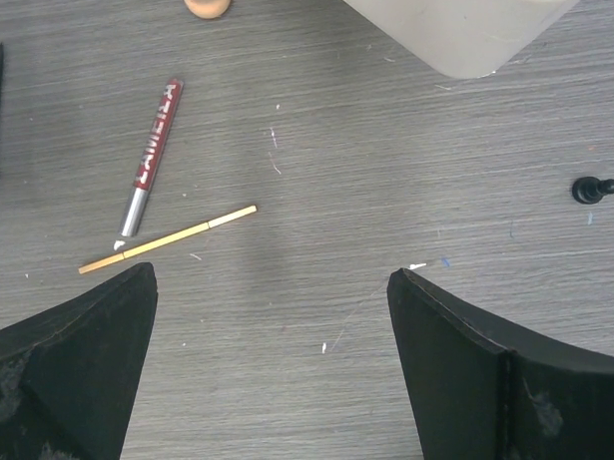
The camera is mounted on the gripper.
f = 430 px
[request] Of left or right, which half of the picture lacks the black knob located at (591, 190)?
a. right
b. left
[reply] b. left
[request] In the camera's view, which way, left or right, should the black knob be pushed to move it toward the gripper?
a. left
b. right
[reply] a. left
